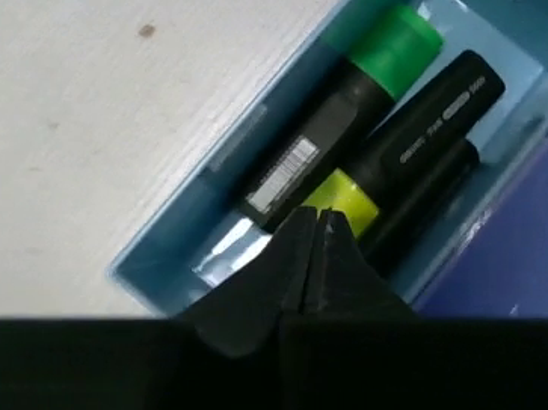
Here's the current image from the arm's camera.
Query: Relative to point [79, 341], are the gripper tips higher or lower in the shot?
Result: Higher
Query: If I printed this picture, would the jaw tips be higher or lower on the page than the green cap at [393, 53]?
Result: Lower
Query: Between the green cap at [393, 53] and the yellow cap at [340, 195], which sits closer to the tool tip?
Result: The yellow cap
